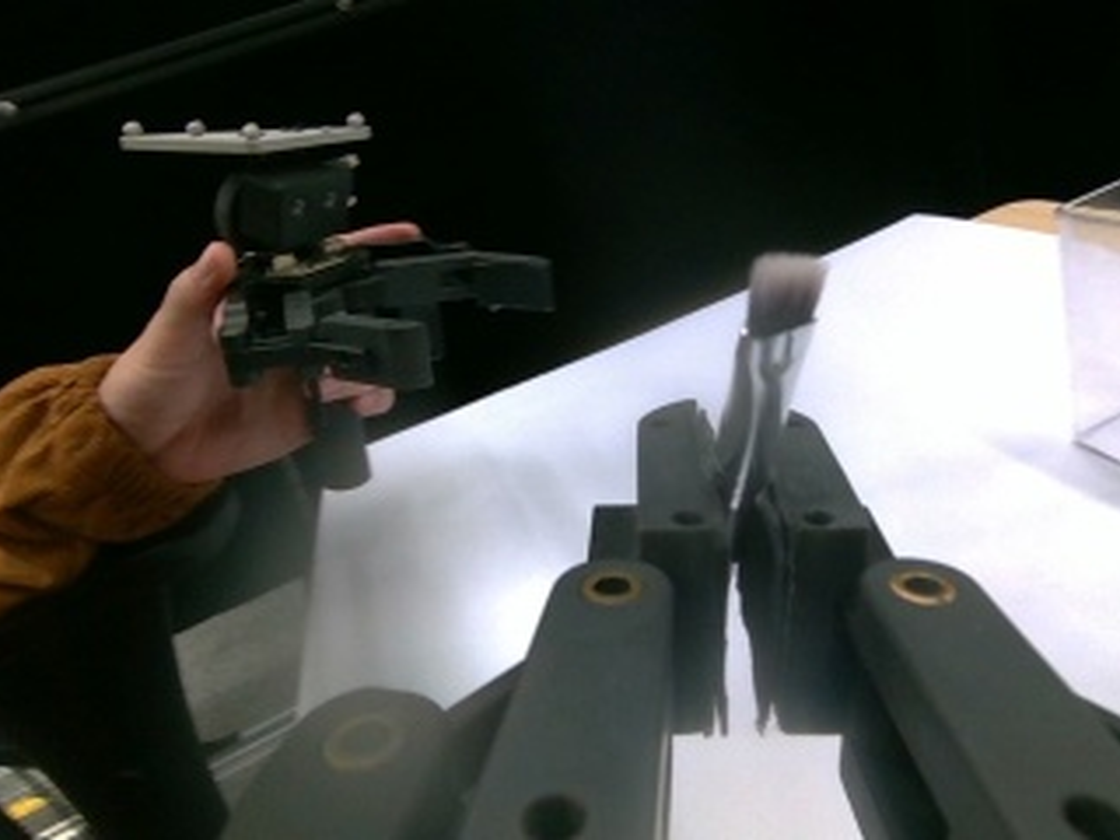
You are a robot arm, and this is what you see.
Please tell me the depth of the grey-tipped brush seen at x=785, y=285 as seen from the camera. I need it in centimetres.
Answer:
7
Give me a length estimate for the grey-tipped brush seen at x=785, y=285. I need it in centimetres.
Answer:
3
